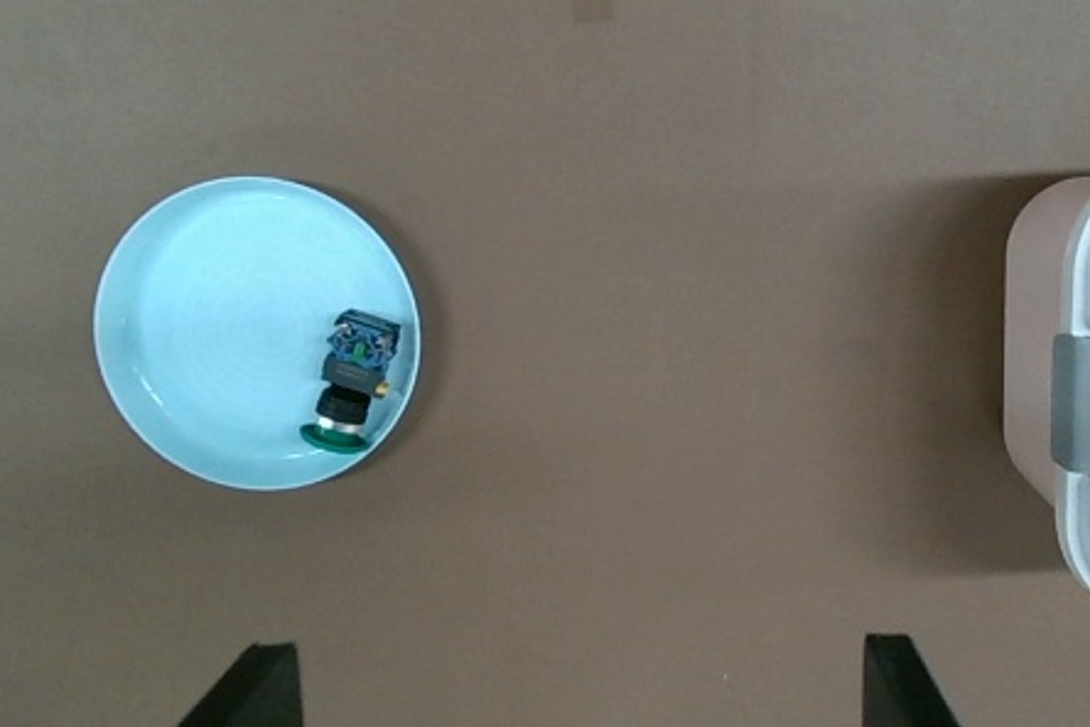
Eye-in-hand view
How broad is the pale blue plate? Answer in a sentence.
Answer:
For the pale blue plate, the width is 18.4 centimetres.
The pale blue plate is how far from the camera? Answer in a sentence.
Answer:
The pale blue plate is at a depth of 56.2 centimetres.
